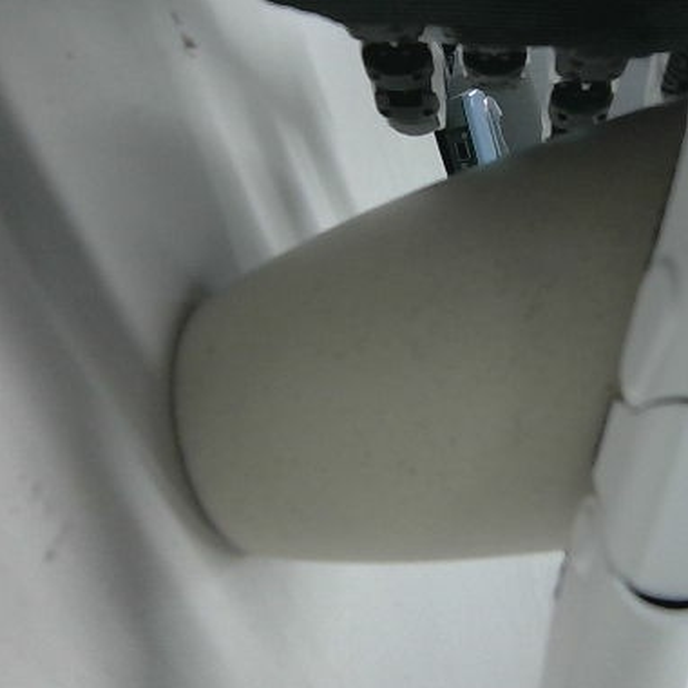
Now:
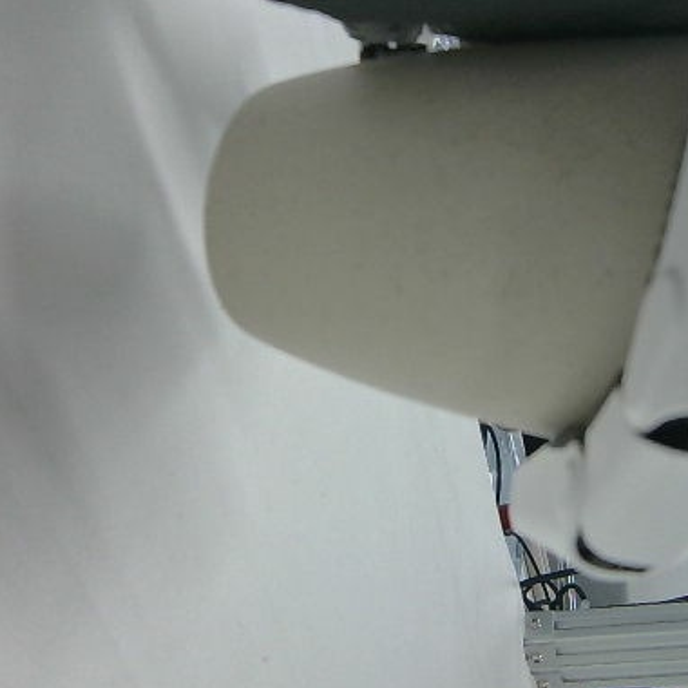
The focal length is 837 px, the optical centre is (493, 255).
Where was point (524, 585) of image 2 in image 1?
hidden
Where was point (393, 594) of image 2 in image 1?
[494, 612]
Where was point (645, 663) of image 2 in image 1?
out of view
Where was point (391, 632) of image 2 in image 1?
[498, 649]
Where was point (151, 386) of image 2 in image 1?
hidden
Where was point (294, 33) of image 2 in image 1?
[347, 81]
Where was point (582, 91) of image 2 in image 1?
out of view
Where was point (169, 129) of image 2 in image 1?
[284, 208]
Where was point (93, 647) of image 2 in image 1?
out of view
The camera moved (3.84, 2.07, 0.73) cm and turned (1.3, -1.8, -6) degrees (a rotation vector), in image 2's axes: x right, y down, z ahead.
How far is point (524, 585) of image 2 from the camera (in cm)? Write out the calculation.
In image 1: hidden, so can't triangulate
Depth by eye ≈ 68.7 cm
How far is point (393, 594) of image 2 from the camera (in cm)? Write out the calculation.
In image 1: (494, 612)
Lens distortion: small
With the camera's turn undone = (494, 612) rotated by (-1.3, 1.8, 6) degrees = (482, 634)
Parallax in x = 482 - 393 = 89 px
Pixels from centre = 482 - 493 = -11 px
Depth = (focal length * move right - pixels from centre * move ahead) / parallax = (837 * 3.84 - (-11) * 0.73) / 89 = (3214.08 - (-8.03)) / 89 = 3222.11 / 89 = 36.2 cm
